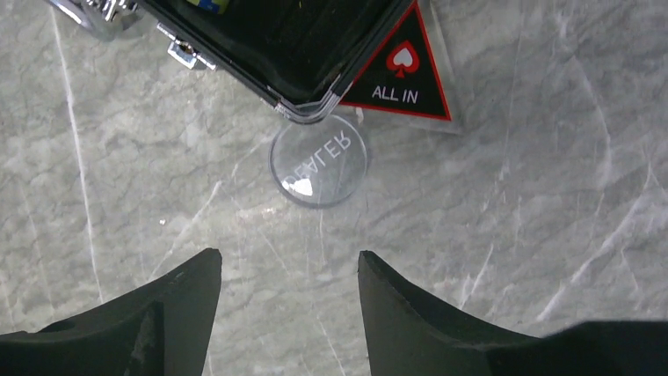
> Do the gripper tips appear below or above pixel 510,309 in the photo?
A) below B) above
B
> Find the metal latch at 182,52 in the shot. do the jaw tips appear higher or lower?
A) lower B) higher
A
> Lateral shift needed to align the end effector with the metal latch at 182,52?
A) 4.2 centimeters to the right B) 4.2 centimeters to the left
B
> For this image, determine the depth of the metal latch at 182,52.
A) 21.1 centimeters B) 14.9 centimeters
B
